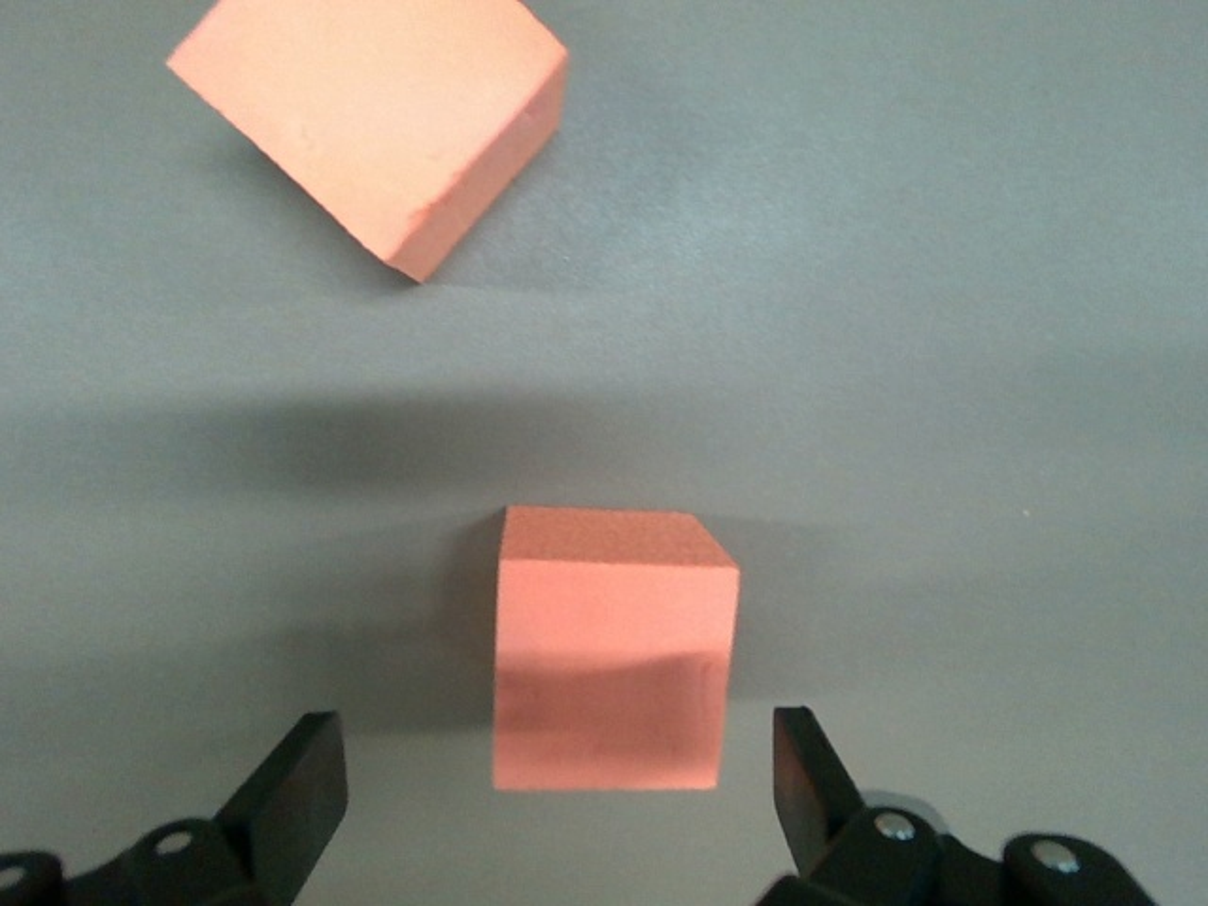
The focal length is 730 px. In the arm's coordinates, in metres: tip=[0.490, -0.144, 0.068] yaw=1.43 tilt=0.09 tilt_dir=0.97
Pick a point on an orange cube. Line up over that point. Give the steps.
Orange cube: at (616, 652)
Going straight down, the gripper lands at: (557, 685)
Offset right in the image: about 0.015 m
Offset up in the image: about 0.008 m
Image right, in the arm's axes = (cos(yaw), sin(yaw)) = (cos(1.43), sin(1.43)) = (0.140, 0.990)
Image up, in the arm's axes = (-sin(yaw), cos(yaw)) = (-0.990, 0.140)
Move = offset right * image right + offset up * image up = 0.015 * (0.140, 0.990) + 0.008 * (-0.990, 0.140) = (-0.006, 0.016) m
Target = tip + move = (0.490, -0.144) + (-0.006, 0.016) = (0.484, -0.128) m
Distance to move = sqrt((-0.006)^2 + 0.016^2) = 0.017 m
Already lined up (within 0.02 m)? 0.017 < 0.02, so yes
